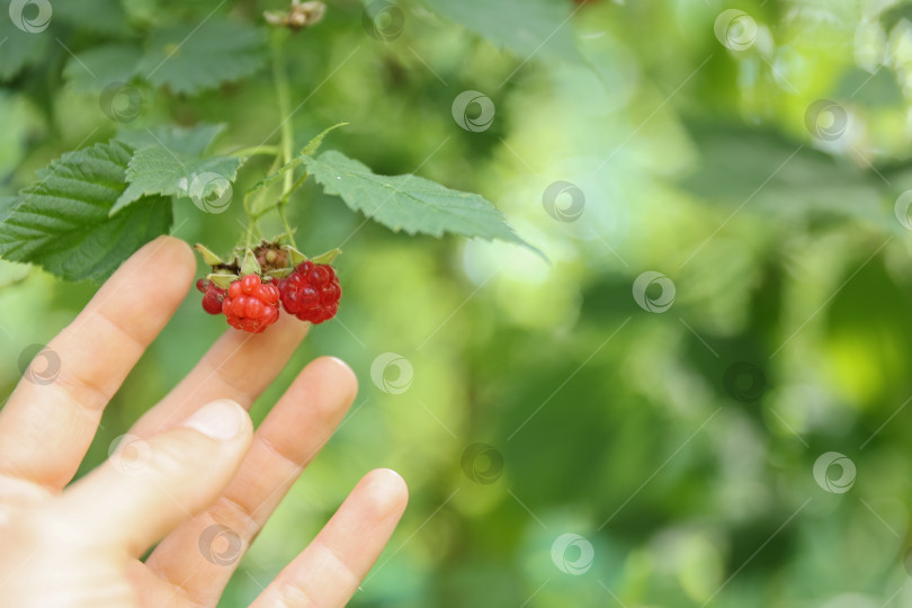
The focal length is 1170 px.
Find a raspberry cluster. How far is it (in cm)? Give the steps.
Position in the image: (268, 291)
Edges: (196, 287), (341, 291)
Size in the image = √((341 - 196)² + (291 - 287)²) = 145 px
Physical size ≈ 3.7 cm
Distance from the camera = focal length × physical size / size in the image = 1170 × 3.7 / 145 = 29.9 cm
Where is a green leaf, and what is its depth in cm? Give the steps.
Position in the image: (410, 200)
Edges: (309, 169), (536, 250)
Size in the image = √((536 - 309)² + (250 - 169)²) = 241 px
Physical size ≈ 5.7 cm
Distance from the camera = focal length × physical size / size in the image = 1170 × 5.7 / 241 = 27.7 cm
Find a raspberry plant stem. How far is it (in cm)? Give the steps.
Position in the image: (284, 127)
Edges: (279, 35), (291, 244)
Size in the image = √((291 - 279)² + (244 - 35)²) = 209 px
Physical size ≈ 6.2 cm
Distance from the camera = focal length × physical size / size in the image = 1170 × 6.2 / 209 = 34.7 cm
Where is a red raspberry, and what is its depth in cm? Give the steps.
Position in the image: (311, 292)
Edges: (291, 274), (334, 313)
Size in the image = √((334 - 291)² + (313 - 274)²) = 58 px
Physical size ≈ 1.5 cm
Distance from the camera = focal length × physical size / size in the image = 1170 × 1.5 / 58 = 30.3 cm
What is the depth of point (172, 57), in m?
0.345
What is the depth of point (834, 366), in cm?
46.8
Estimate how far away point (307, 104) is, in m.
0.393
